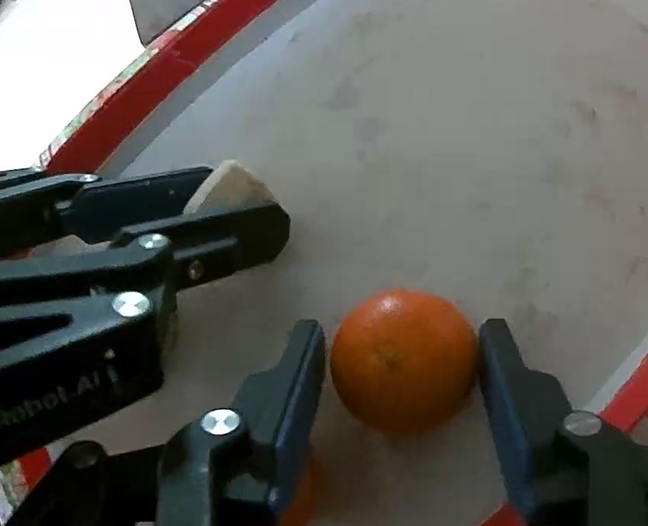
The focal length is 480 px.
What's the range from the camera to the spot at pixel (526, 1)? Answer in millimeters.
It's about 154mm away.
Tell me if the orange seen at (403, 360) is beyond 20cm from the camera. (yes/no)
no
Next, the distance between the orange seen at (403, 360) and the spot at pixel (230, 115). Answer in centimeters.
It comes to 12.8cm.
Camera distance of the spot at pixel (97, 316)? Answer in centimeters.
Estimated at 8.1cm.
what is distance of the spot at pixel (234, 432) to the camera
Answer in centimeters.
It's 8.0cm away.
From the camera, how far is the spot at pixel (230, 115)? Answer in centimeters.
That's 18.4cm.
